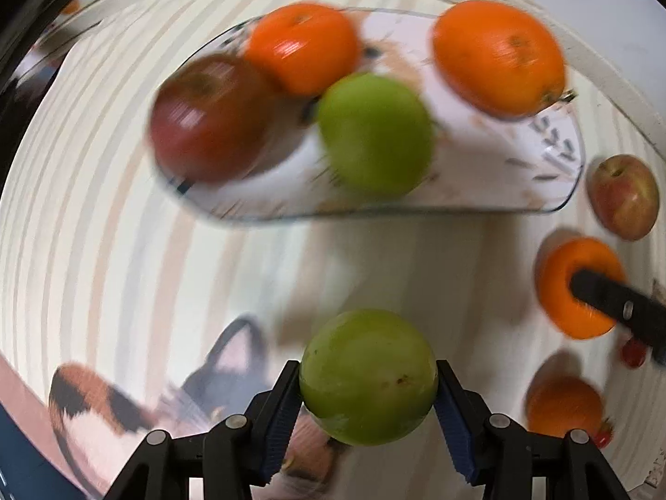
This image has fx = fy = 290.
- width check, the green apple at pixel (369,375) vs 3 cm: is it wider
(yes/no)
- yes
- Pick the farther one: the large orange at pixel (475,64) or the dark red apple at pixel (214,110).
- the large orange
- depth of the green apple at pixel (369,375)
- 8.2 cm
